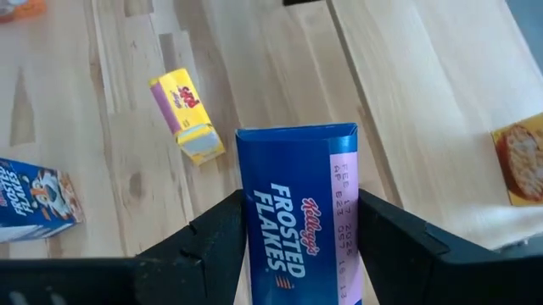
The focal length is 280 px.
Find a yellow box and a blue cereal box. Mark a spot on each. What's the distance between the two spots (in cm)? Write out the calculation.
Yellow box: pixel (172, 87), depth ≈ 26.7 cm
Blue cereal box: pixel (299, 166), depth ≈ 8.4 cm
Gap in the image plane ≈ 12.8 cm
Depth gap = 26.7 - 8.4 = 18.3 cm
Total distance = √(gap in the image plane² + depth gap²) = √(12.8² + 18.3²) = 22.3 cm
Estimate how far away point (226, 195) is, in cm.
37.4
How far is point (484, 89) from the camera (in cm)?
27.5
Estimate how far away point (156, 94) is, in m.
0.268
